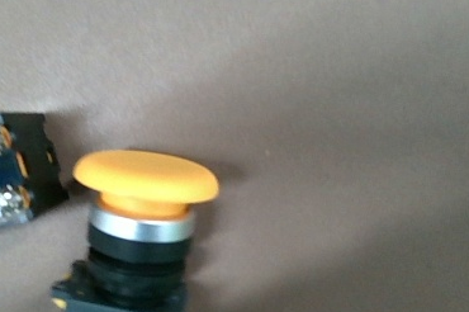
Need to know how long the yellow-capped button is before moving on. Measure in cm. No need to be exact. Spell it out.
Three centimetres
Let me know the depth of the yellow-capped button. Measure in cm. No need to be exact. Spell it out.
Twelve centimetres
